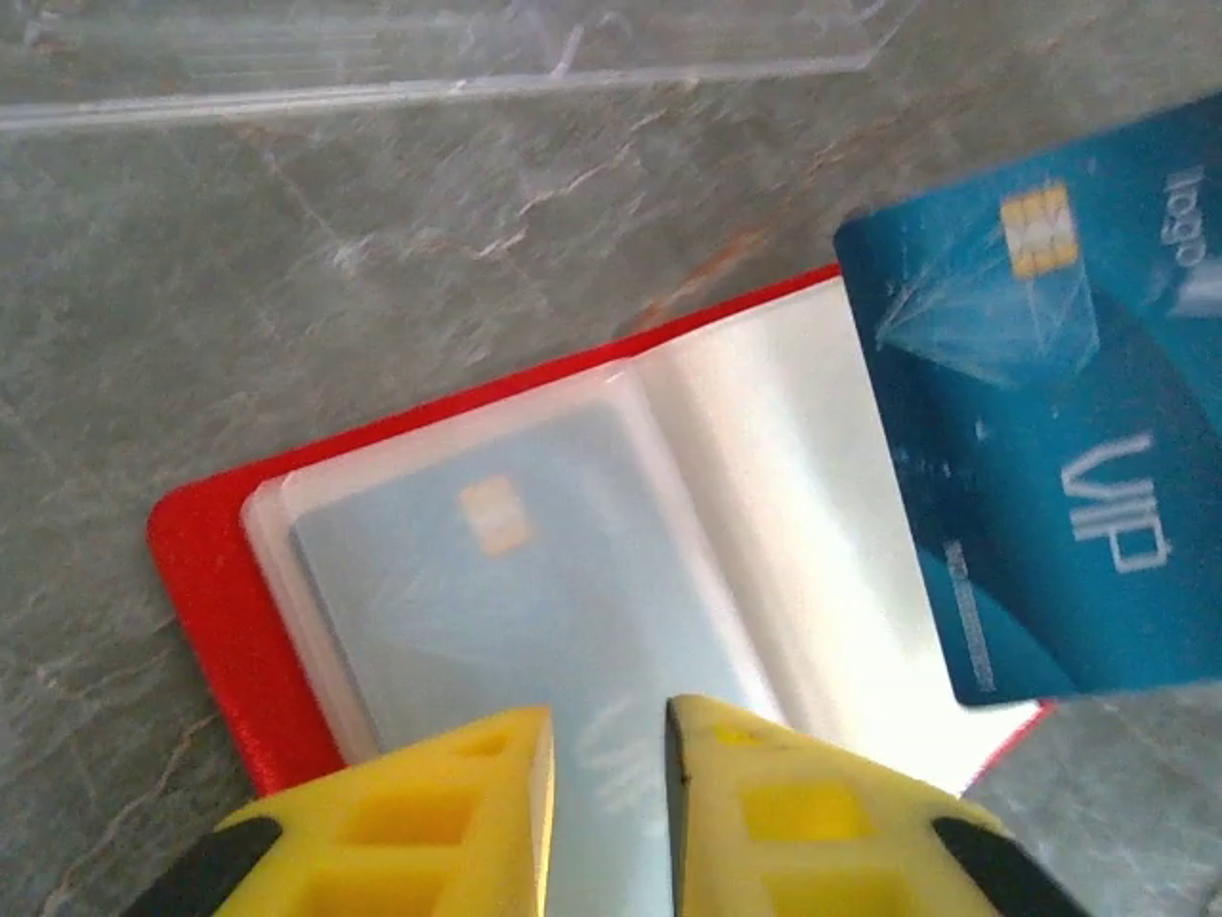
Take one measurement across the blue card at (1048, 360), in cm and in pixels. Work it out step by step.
True size ≈ 8.2 cm
Edges: (1026, 159), (1086, 693)
Size in the image = √((1086 − 1026)² + (693 − 159)²) = 537 px
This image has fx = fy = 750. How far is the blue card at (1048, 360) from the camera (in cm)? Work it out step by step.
Distance = focal length × true size / size in the image = 750 × 8.2 / 537 = 11.5 cm
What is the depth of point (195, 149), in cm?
11.2
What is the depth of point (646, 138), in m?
0.155
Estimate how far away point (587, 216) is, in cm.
14.3
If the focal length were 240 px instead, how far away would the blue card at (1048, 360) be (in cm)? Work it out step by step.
Distance = focal length × true size / size in the image = 240 × 8.2 / 537 = 3.7 cm
